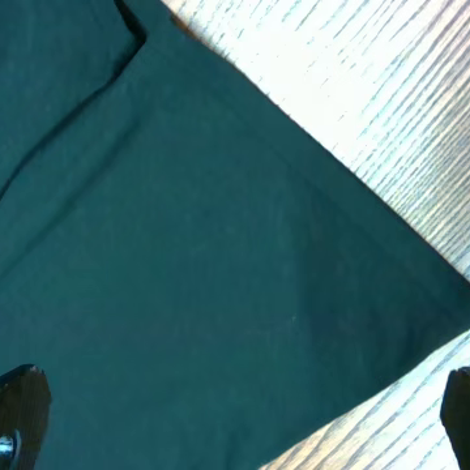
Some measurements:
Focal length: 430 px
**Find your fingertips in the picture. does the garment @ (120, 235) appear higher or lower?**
Higher

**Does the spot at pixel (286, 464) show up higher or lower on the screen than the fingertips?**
Lower

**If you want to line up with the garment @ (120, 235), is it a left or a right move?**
Left

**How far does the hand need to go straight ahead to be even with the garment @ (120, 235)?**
184mm

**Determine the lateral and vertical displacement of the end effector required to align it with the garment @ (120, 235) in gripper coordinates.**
84mm to the left, then 47mm down

